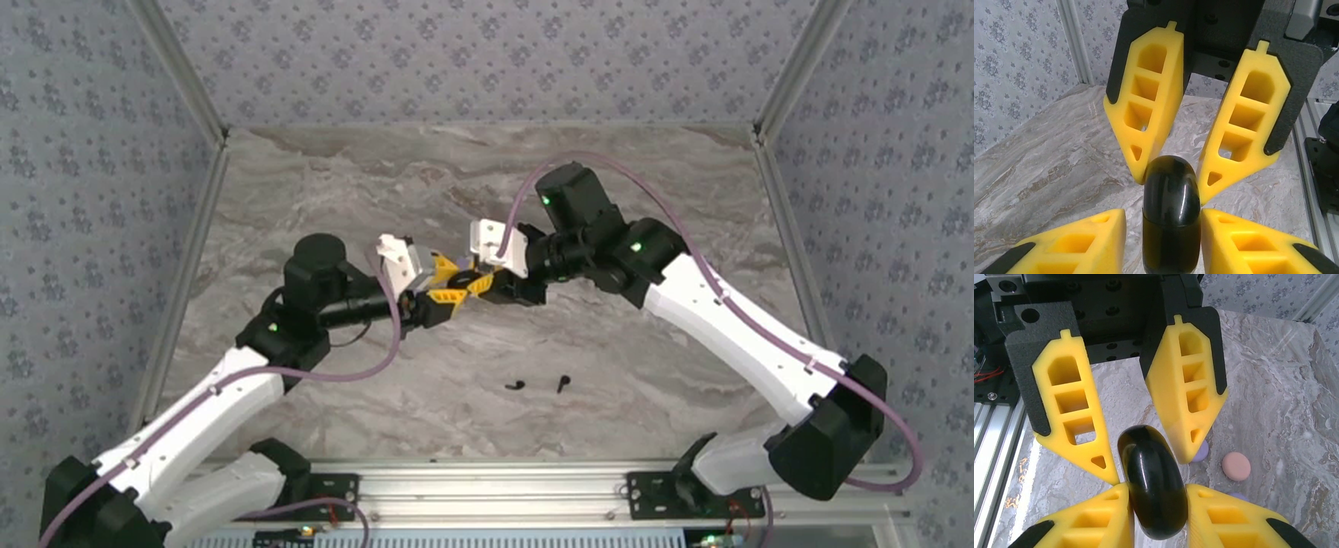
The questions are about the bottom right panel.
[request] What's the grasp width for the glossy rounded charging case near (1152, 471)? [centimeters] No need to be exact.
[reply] 2 cm
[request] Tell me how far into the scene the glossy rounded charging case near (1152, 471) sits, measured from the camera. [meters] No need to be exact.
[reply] 0.08 m
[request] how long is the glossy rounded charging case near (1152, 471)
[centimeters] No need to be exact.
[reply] 4 cm
